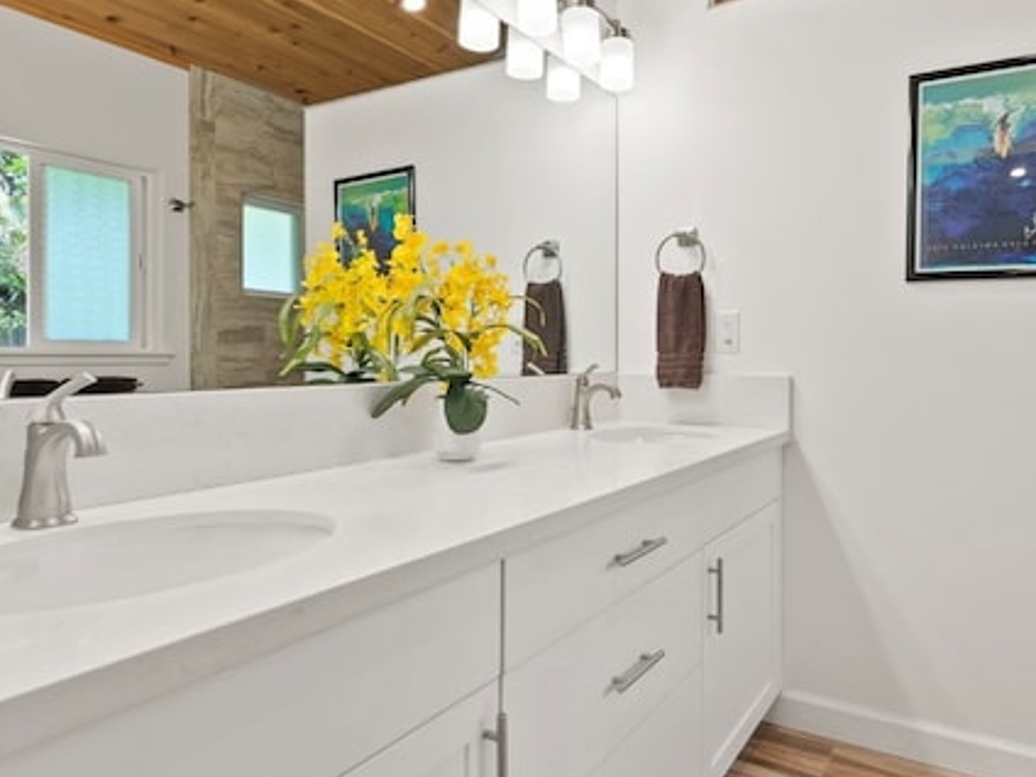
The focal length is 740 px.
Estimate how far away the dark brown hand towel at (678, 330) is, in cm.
214.3
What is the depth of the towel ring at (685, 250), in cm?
218.7
